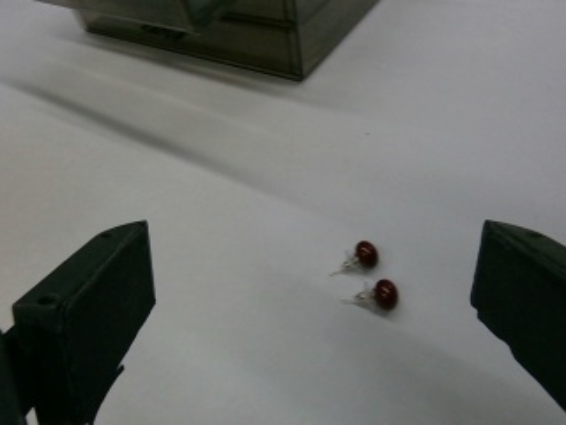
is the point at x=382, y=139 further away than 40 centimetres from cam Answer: No
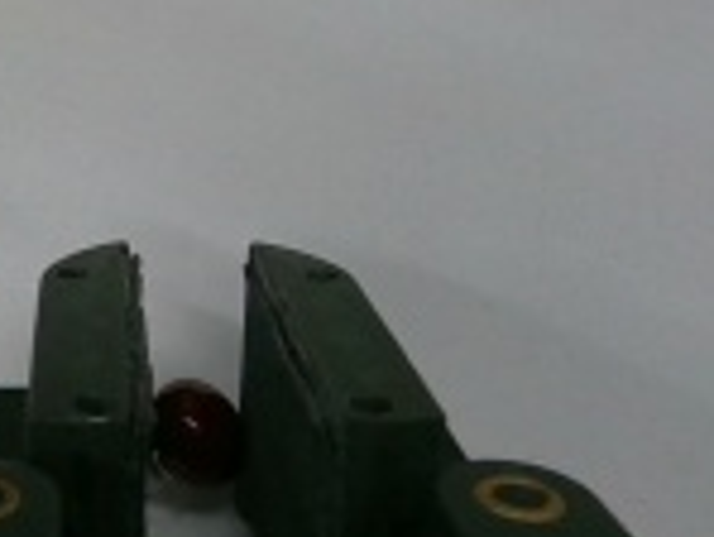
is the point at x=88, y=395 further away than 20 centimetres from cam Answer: No
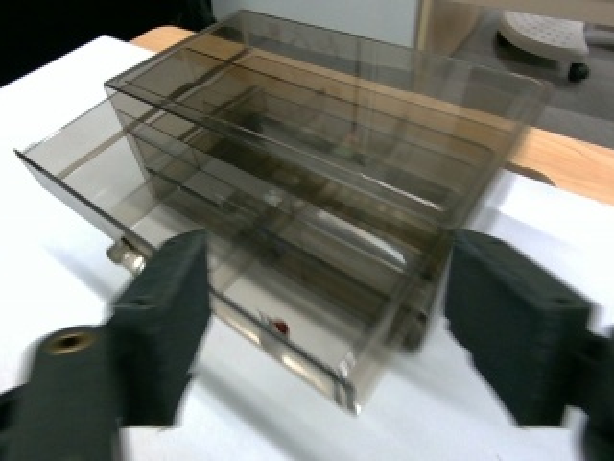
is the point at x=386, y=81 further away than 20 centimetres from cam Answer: Yes
